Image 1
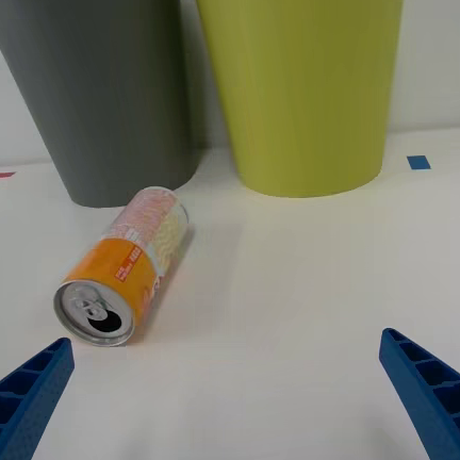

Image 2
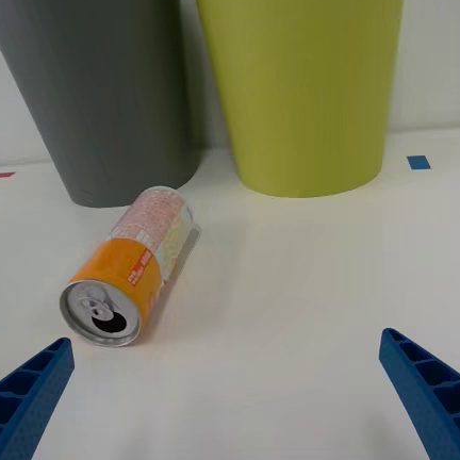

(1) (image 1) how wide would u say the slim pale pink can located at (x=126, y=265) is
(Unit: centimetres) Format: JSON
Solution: {"estimate_cm": 5.0}
